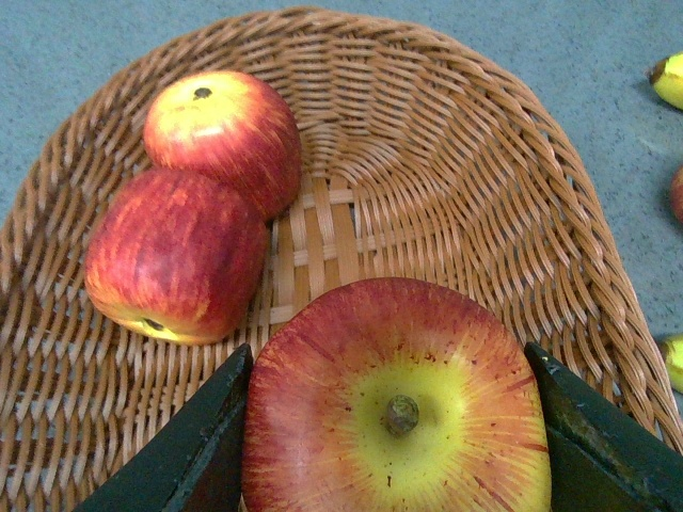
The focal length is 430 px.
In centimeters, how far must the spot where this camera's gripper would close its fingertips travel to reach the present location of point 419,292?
2.0

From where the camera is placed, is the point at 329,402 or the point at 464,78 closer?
the point at 329,402

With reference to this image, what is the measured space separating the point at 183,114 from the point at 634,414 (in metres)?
0.199

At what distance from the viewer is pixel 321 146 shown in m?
0.254

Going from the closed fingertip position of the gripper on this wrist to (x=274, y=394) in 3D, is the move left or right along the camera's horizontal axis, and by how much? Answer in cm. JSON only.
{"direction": "left", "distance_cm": 2.2}

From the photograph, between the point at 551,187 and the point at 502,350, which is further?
the point at 551,187

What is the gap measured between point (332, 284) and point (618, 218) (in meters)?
0.170

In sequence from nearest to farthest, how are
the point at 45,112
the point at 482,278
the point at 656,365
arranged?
the point at 656,365
the point at 482,278
the point at 45,112

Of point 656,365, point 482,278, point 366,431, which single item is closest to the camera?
point 366,431

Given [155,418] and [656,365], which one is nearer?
[656,365]

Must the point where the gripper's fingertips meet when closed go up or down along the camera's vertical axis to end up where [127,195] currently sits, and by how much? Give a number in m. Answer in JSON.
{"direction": "up", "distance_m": 0.047}

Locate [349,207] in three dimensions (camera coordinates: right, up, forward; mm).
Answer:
(5, 30, 236)

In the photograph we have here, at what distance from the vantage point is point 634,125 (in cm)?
27.8

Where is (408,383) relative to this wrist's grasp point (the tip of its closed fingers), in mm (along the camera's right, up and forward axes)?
(4, -2, -18)

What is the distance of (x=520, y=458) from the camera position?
77 mm

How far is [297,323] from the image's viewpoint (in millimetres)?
89

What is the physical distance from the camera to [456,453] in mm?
78

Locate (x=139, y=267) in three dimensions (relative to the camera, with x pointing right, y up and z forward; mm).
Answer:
(-71, -2, 149)

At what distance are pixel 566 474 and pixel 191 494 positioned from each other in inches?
2.55

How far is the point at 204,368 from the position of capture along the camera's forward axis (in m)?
0.196

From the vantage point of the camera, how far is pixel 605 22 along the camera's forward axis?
1.085 feet

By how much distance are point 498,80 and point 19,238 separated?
0.223 metres

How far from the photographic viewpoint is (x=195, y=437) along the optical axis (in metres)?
0.068

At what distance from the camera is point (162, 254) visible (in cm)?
15.0

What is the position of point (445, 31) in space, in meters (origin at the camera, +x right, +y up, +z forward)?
(0.080, 0.177, 0.324)

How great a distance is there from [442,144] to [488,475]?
7.37 inches

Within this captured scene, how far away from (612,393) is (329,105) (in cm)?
20.0
